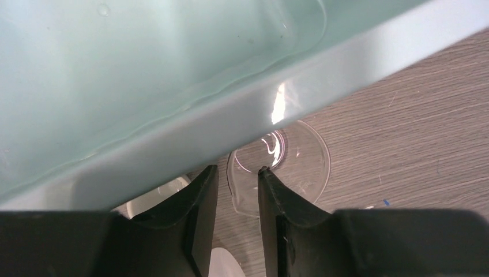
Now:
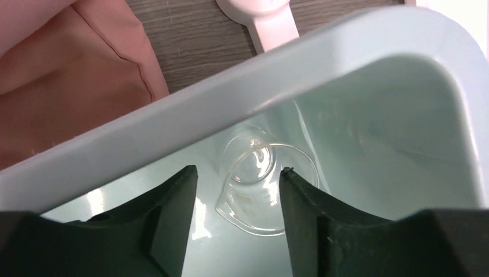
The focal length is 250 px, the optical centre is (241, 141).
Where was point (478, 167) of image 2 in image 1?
out of view
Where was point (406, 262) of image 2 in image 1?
on the gripper
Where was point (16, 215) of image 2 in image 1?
on the gripper
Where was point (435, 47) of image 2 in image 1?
out of view
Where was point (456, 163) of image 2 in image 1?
out of view
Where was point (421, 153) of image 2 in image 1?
out of view
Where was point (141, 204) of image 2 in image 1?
on the gripper
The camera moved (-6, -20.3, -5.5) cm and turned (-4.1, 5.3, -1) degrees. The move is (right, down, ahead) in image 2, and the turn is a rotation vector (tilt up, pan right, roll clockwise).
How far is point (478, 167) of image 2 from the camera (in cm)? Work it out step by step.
In image 1: out of view, so can't triangulate
Estimated depth ≈ 7.6 cm
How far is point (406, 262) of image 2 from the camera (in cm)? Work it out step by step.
In image 1: it moves with the camera, so can't triangulate
Estimated depth ≈ 4.1 cm
